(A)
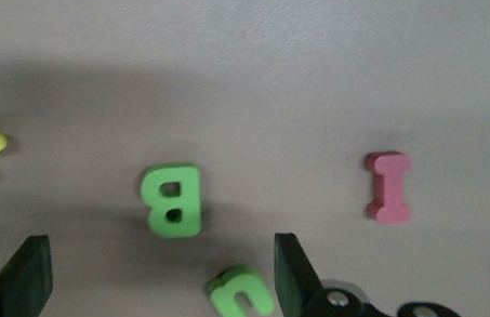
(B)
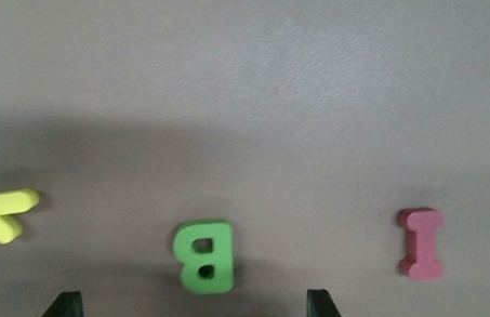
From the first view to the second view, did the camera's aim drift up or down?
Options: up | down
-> up
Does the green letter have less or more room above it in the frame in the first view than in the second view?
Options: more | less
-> less
